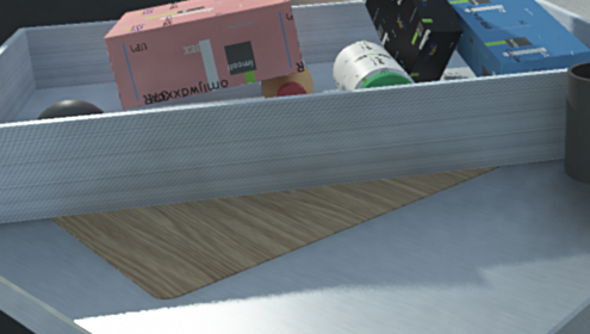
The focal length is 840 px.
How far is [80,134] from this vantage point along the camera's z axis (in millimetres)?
641

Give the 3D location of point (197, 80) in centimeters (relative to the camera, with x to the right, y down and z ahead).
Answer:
(-8.4, -7.5, 73.7)

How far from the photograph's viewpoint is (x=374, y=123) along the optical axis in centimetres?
66.2

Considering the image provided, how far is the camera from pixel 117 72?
0.729 metres

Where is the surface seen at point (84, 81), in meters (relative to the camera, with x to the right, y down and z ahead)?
(-0.249, -0.101, 1.024)

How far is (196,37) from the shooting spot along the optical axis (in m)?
0.727

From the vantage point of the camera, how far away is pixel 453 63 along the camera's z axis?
99.5cm

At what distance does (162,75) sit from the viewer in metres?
0.733

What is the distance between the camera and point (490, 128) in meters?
0.673

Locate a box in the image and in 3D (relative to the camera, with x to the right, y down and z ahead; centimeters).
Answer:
(408, 4), at (11.0, -15.8, 81.1)

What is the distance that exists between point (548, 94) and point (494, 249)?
0.179 meters

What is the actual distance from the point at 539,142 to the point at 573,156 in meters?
0.044

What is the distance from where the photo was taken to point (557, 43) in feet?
2.444
